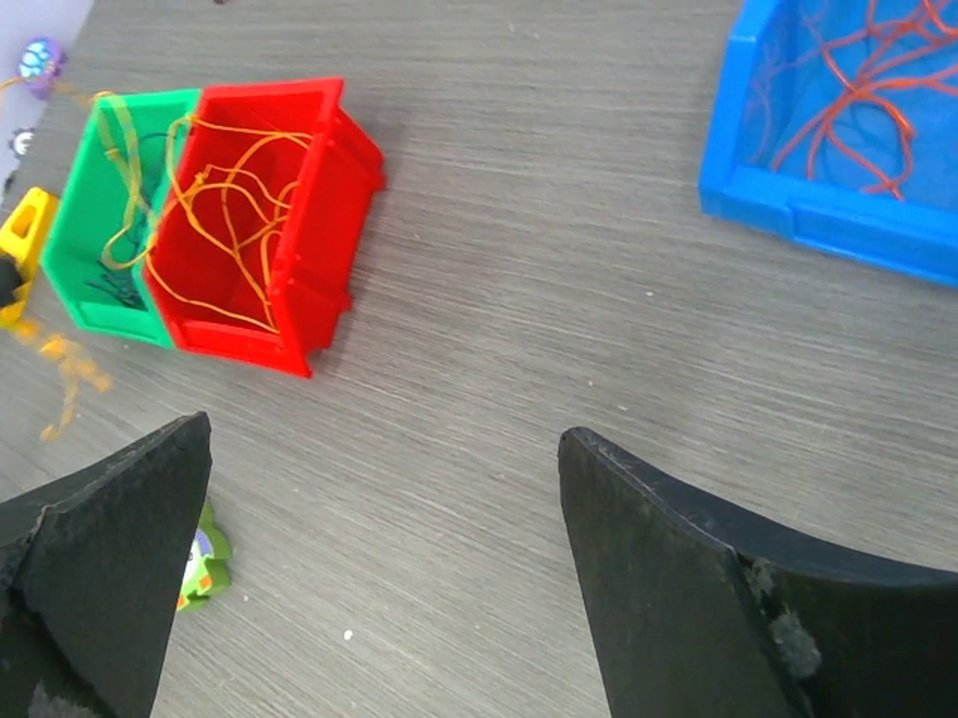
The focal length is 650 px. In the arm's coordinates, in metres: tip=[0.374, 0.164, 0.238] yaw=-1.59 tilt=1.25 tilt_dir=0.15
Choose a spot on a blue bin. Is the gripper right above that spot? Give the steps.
Blue bin: pixel (948, 235)
Spot straight below the gripper: (587, 516)
Error right in the image ≈ 0.159 m
Error up in the image ≈ 0.095 m
Image right, in the arm's axes = (cos(yaw), sin(yaw)) = (cos(-1.59), sin(-1.59)) = (-0.019, -1.000)
Image up, in the arm's axes = (-sin(yaw), cos(yaw)) = (1.000, -0.019)
Move = error right × image right + error up × image up = 0.159 × (-0.019, -1.000) + 0.095 × (1.000, -0.019) = (0.092, -0.161) m
Target = tip + move = (0.374, 0.164) + (0.092, -0.161) = (0.466, 0.003) m
Length of the move = √(0.092² + (-0.161)²) = 0.185 m
Lined up (within 0.02 m)? 0.185 ≥ 0.02, so no
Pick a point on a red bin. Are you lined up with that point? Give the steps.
Red bin: pixel (304, 108)
Spot straight below the gripper: (587, 516)
Error right in the image ≈ -0.141 m
Error up in the image ≈ 0.258 m
Image right, in the arm's axes = (cos(yaw), sin(yaw)) = (cos(-1.59), sin(-1.59)) = (-0.019, -1.000)
Image up, in the arm's axes = (-sin(yaw), cos(yaw)) = (1.000, -0.019)
Move = error right × image right + error up × image up = -0.141 × (-0.019, -1.000) + 0.258 × (1.000, -0.019) = (0.261, 0.136) m
Target = tip + move = (0.374, 0.164) + (0.261, 0.136) = (0.635, 0.300) m
Length of the move = √(0.261² + 0.136²) = 0.294 m
Lined up (within 0.02 m)? 0.294 ≥ 0.02, so no
